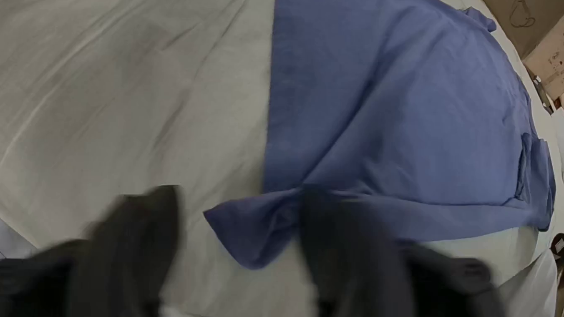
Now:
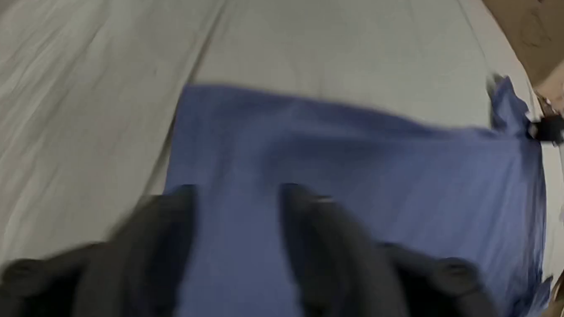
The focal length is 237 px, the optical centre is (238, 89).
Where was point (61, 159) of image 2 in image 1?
out of view
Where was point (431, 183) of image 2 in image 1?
[423, 31]
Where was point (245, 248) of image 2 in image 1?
[320, 7]
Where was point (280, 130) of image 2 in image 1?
out of view
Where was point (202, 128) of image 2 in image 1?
out of view
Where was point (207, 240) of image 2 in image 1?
out of view
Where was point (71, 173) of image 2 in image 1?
out of view
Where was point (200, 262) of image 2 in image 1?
[297, 7]
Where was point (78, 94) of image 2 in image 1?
out of view
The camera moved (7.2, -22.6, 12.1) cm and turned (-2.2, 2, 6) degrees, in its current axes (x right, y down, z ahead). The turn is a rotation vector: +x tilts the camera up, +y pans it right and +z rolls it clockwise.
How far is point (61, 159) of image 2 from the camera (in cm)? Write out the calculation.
Same point in image 1: out of view, so can't triangulate
Estimated depth ≈ 15.3 cm
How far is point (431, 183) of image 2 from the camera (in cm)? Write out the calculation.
Same point in image 1: (423, 31)
Lens distortion: too large to triangulate
Estimated depth ≈ 17.4 cm
